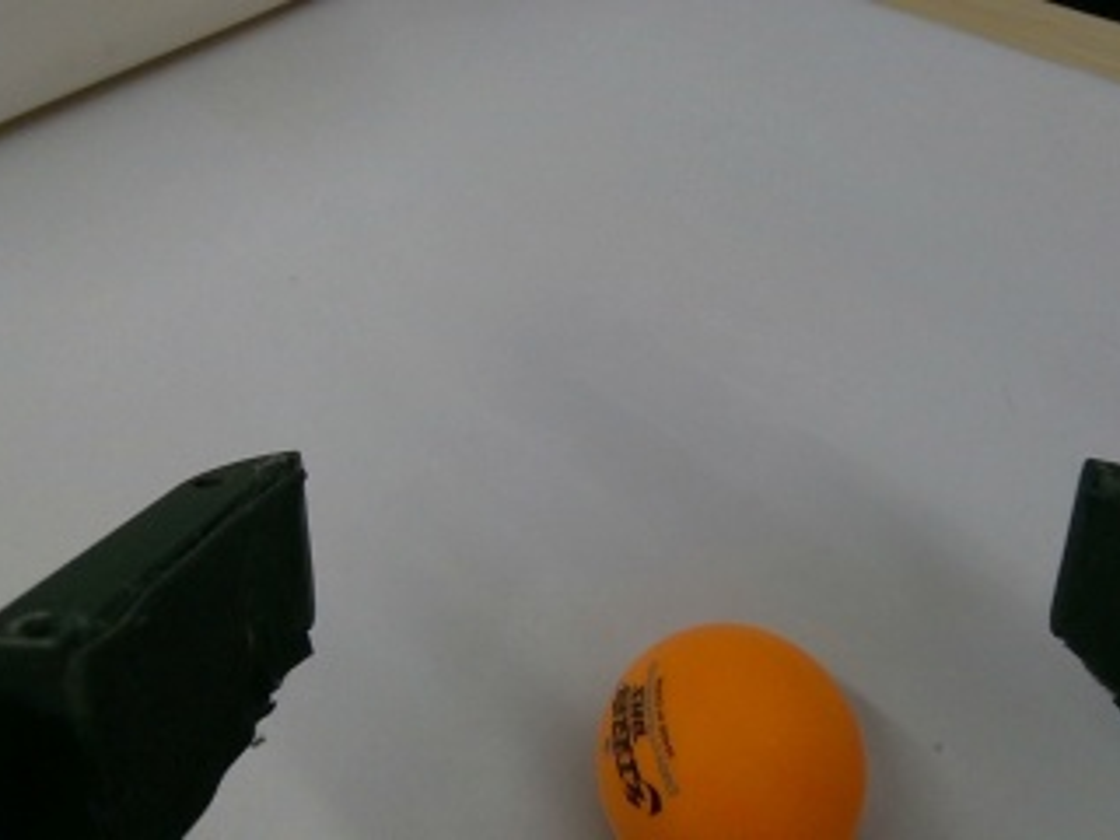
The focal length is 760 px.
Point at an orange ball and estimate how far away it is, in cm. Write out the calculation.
Position in the image: (733, 761)
Edges: (600, 731), (859, 731)
Apparent size = 859 - 600 = 259 px
Real size ≈ 3.7 cm
Distance = focal length * real size / apparent size = 760 * 3.7 / 259 = 10.9 cm
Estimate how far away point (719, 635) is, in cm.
11.3
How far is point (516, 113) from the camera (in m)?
0.255
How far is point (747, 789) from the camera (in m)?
0.099
